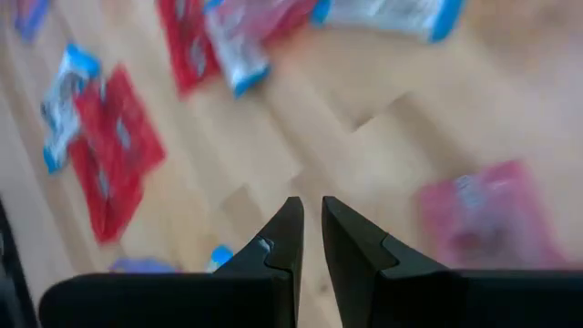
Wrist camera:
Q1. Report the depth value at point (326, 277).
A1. Somewhere near 20 cm.

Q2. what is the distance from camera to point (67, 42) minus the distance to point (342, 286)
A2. The gap is 23 cm.

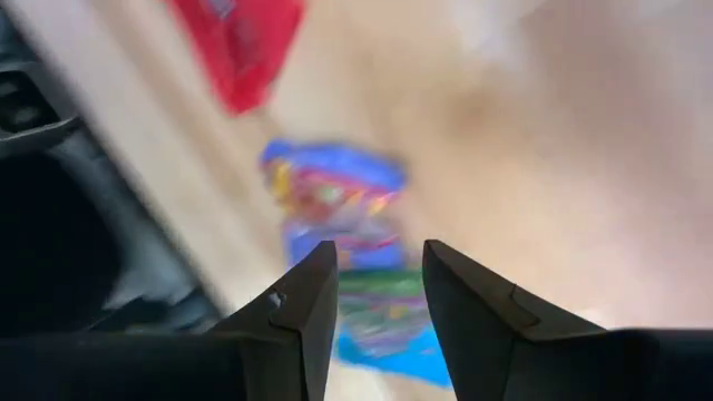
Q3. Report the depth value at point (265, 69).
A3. Somewhere near 16 cm.

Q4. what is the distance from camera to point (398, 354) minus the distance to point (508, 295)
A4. The gap is 11 cm.

